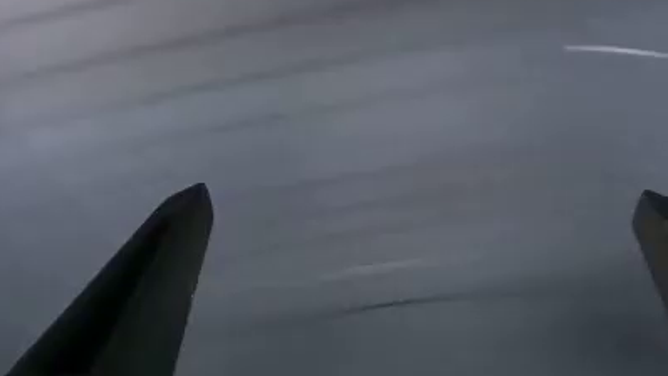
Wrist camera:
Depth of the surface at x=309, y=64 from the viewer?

29.8 cm.

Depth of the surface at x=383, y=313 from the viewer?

42.4 cm.

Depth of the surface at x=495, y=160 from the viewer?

32.9 cm.

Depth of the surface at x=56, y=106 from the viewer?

33.1 cm.

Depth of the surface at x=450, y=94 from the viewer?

30.3 cm.

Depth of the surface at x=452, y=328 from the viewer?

39.7 cm.

